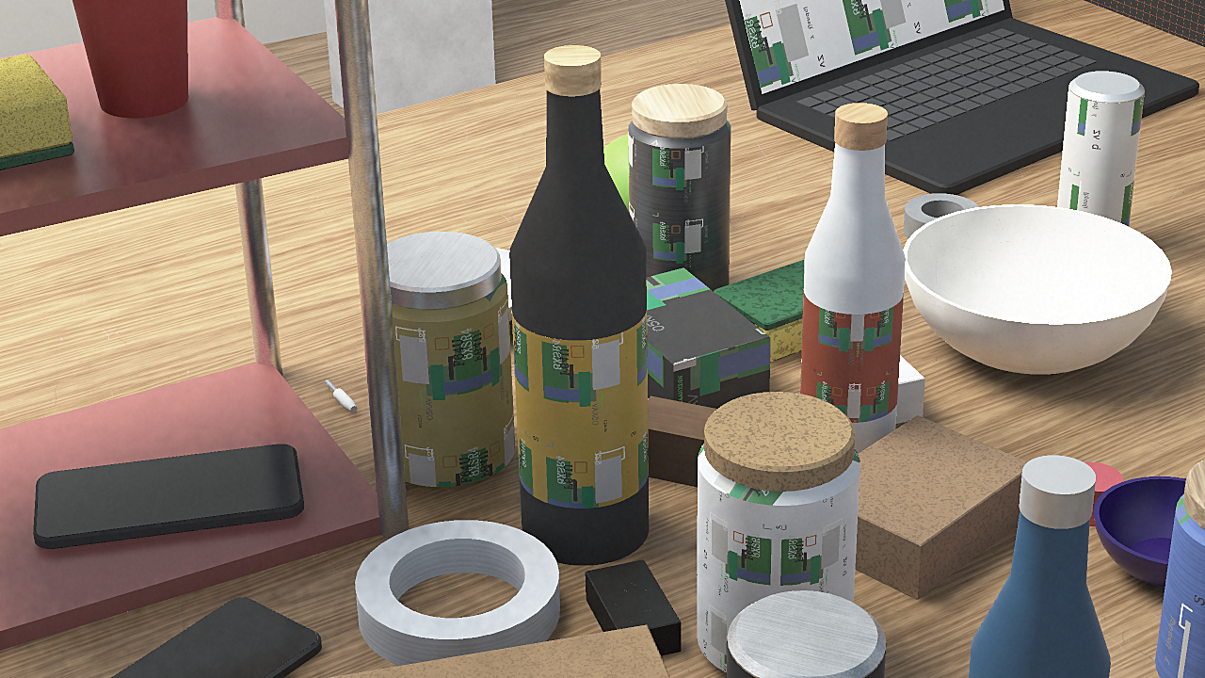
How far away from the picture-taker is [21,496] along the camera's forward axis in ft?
4.141

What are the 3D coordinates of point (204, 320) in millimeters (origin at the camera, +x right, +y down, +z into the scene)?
(-284, -13, 1482)

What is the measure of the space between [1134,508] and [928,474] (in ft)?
0.403

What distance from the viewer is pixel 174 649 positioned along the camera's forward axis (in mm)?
1134

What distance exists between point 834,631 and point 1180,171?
0.831 m

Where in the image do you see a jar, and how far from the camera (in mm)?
(452, 359), 1232 mm

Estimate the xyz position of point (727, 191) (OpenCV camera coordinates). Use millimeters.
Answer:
(87, -102, 1442)

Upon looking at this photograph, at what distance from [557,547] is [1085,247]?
1.586 feet

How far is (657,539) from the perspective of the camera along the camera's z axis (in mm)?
1232

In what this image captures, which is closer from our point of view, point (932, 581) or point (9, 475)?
point (932, 581)

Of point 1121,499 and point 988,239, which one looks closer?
point 1121,499

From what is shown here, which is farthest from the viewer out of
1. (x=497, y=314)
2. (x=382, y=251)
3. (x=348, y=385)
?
(x=348, y=385)

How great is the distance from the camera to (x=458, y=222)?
1.614m

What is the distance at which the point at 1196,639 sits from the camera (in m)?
1.062

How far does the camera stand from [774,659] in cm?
95.2

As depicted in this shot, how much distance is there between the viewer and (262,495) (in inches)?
48.93

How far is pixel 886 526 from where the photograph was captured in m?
1.171

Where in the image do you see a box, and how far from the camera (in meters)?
[931, 504], 1.190 meters

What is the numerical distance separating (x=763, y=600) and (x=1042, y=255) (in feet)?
1.862
